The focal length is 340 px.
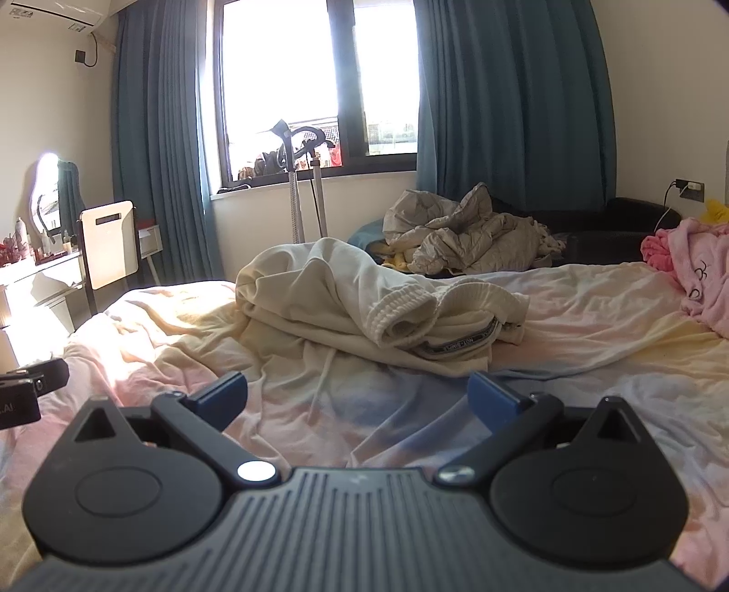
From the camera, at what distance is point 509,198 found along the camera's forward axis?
1623 millimetres

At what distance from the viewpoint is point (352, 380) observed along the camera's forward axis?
0.41 m

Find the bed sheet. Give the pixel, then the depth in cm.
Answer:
(592, 318), 49.5 cm

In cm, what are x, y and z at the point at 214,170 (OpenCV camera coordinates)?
(-85.0, -73.8, 181.3)

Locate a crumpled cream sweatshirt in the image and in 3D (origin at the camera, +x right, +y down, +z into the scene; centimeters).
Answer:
[346,296], at (-1.7, 0.4, 51.7)

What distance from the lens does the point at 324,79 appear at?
1710 mm

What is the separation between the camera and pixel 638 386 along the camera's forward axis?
31.6cm

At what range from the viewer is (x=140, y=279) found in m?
1.41

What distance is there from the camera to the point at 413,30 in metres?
1.53

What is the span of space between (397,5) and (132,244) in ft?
6.47

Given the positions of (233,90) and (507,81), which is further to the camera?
(233,90)

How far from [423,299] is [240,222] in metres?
1.66

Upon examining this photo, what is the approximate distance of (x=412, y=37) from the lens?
1546 millimetres

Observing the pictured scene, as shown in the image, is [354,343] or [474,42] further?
[474,42]

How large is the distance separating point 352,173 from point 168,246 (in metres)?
1.17

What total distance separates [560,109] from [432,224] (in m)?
1.12

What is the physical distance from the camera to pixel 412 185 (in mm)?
1735

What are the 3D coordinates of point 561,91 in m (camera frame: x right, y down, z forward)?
(1.137, -1.127, 1.392)

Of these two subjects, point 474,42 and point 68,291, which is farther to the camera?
point 474,42
